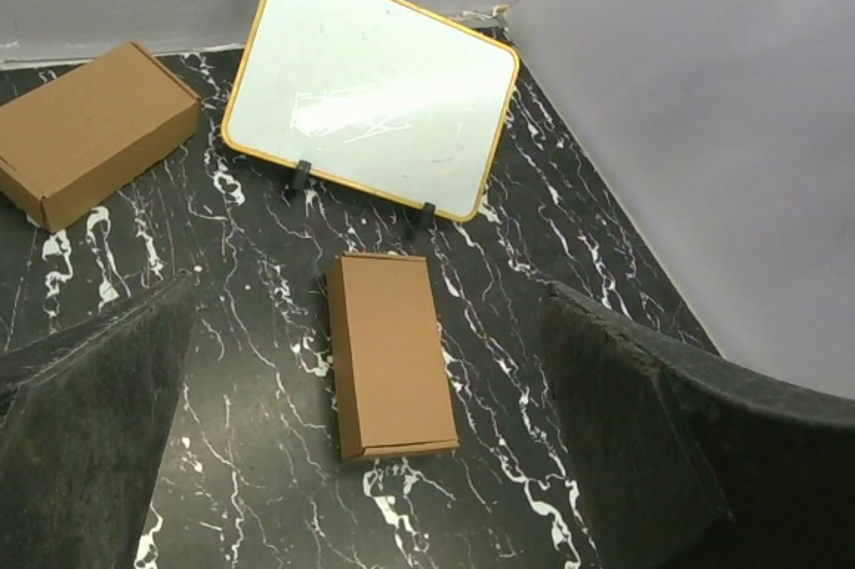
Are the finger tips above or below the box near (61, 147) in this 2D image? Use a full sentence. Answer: In the 2D image, the finger tips are below the box near (61, 147).
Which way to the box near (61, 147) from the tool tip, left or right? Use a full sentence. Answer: The box near (61, 147) is positioned to the gripper's left.
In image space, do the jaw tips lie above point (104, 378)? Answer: Yes.
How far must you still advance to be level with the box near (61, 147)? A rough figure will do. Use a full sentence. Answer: Measured along the approach axis, the fingertips are short of the box near (61, 147) by 28cm.
